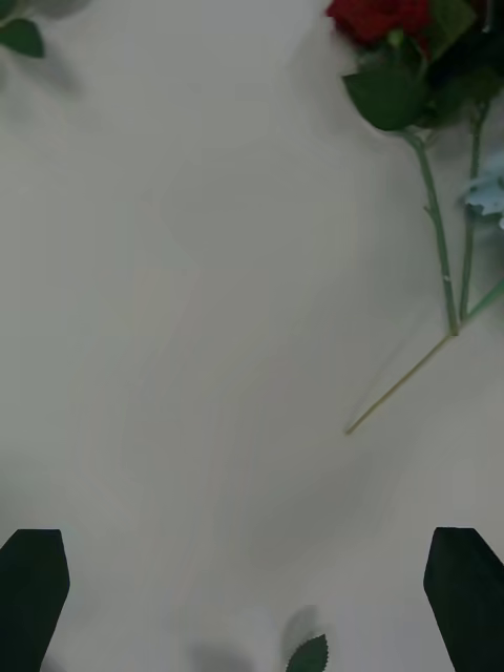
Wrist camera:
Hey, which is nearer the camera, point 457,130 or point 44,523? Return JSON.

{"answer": "point 44,523"}

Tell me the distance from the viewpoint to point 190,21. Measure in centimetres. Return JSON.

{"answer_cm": 31.8}

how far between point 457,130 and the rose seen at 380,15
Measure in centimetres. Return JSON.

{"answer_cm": 12.2}

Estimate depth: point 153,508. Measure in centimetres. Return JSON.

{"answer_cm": 31.1}

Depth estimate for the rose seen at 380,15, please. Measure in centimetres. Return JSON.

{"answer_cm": 29.0}

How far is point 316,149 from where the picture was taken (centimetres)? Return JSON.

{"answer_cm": 33.5}

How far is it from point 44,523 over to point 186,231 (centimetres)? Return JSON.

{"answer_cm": 24.1}

